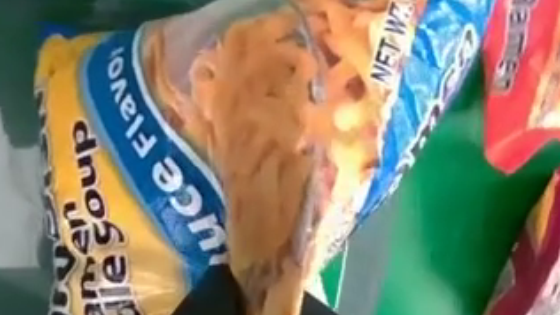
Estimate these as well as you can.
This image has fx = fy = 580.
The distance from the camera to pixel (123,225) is 11.2 centimetres.
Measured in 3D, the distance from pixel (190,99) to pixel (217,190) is 1.7 centimetres.
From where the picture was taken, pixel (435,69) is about 9.4 centimetres away.
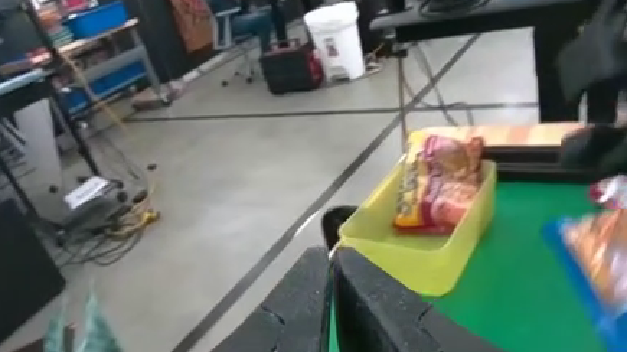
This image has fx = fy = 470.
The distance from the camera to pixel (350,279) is 8.6 centimetres.
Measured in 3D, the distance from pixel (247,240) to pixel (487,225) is 187.5 centimetres.
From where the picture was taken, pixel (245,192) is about 280.8 centimetres away.
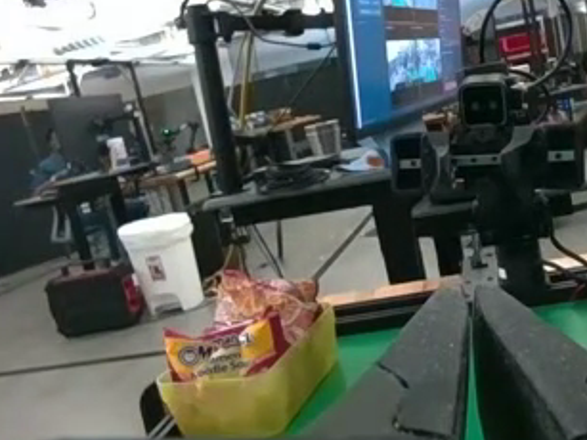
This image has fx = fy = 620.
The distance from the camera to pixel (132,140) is 472.3 centimetres.
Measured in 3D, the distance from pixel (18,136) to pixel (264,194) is 478.0 centimetres.
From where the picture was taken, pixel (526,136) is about 54.9 centimetres away.
